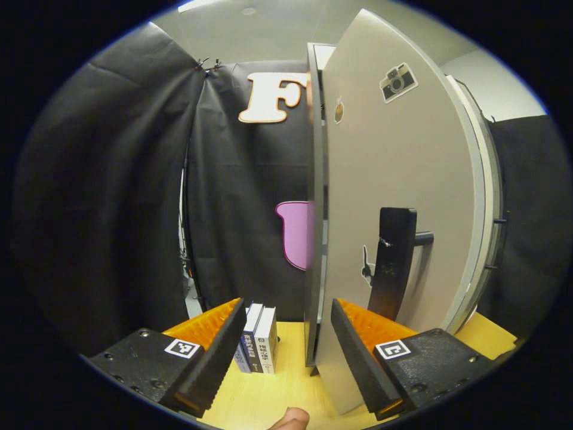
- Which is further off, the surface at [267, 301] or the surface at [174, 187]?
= surface at [267, 301]
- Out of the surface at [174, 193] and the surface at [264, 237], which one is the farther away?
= surface at [264, 237]
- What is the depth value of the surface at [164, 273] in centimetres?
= 50.6
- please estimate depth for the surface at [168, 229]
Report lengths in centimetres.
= 52.9
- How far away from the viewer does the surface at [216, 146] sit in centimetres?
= 62.8
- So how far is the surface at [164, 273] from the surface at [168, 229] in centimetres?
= 16.5
